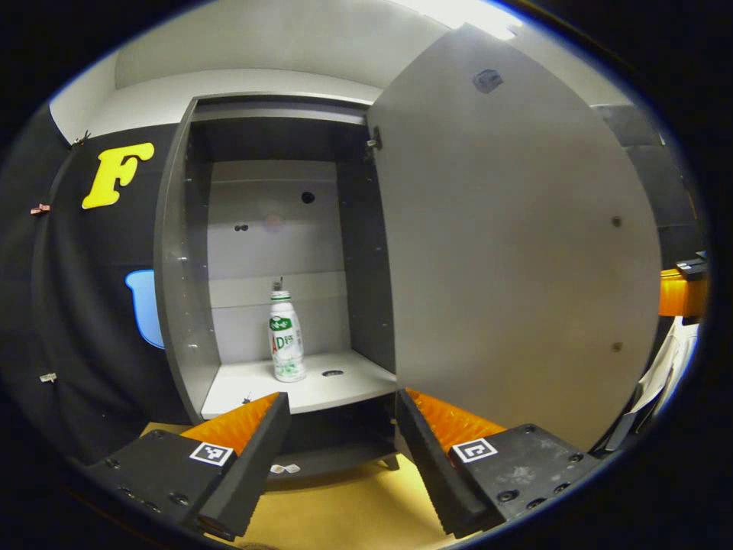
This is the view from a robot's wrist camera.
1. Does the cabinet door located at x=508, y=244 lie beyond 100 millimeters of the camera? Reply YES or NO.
YES
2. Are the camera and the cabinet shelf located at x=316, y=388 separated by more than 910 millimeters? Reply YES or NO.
NO
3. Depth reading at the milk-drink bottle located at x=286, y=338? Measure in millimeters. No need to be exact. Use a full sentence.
The estimated depth of the milk-drink bottle located at x=286, y=338 from the camera is 440 millimeters.
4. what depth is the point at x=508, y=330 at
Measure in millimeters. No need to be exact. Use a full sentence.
The point at x=508, y=330 appears at a camera distance of 220 millimeters.
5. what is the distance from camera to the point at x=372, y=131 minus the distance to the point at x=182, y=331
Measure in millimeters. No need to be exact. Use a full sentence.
The point at x=372, y=131 is farther from the camera than the point at x=182, y=331 by 127 millimeters.
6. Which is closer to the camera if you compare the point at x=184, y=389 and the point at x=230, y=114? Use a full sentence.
In the depth comparison of the point at x=184, y=389 and the point at x=230, y=114, the closer one is the point at x=184, y=389.
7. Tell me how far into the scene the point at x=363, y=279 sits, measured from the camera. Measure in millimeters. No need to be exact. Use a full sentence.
As far as I can tell, the point at x=363, y=279 is 534 millimeters from the camera.
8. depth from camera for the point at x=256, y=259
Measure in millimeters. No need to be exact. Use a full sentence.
The range from the camera to the point at x=256, y=259 is 570 millimeters.
